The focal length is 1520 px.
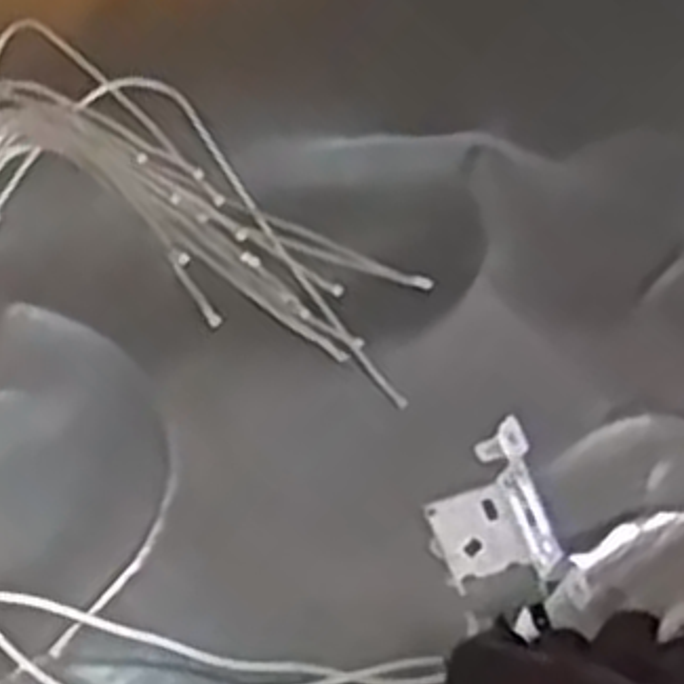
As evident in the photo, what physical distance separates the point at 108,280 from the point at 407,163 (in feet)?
0.489

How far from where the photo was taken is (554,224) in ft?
2.174

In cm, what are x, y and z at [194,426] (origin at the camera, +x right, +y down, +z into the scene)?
(-5.8, 3.3, 59.0)

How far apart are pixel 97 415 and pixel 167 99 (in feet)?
0.482

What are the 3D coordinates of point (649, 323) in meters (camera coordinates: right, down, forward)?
(0.126, -0.008, 0.634)

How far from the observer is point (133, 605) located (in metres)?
0.567

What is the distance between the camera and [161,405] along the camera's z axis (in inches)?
23.66

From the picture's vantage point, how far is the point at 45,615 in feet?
1.776

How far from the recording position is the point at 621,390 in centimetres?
62.3

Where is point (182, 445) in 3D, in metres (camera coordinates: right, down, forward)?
(-0.062, 0.040, 0.587)

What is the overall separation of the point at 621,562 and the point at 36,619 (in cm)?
22.0

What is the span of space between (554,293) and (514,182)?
0.184ft

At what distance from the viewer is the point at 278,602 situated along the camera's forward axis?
1.904 ft

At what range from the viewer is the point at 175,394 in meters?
0.598

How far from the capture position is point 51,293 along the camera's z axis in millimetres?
644

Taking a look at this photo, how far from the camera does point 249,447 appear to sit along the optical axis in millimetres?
594
